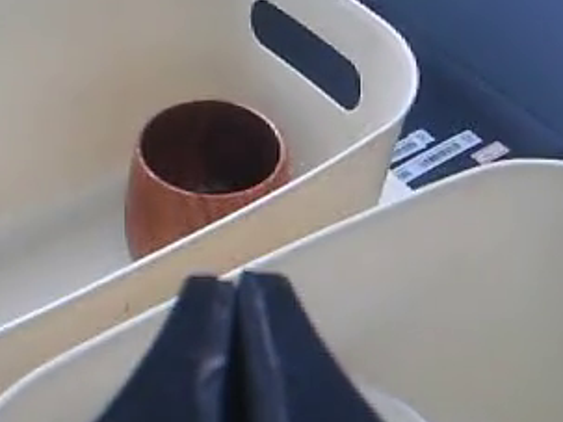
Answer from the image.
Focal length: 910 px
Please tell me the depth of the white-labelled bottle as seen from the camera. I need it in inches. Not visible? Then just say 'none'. none
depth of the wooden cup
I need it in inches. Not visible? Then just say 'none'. ~16.7 inches
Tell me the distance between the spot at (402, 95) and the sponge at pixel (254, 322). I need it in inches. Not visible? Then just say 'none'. none
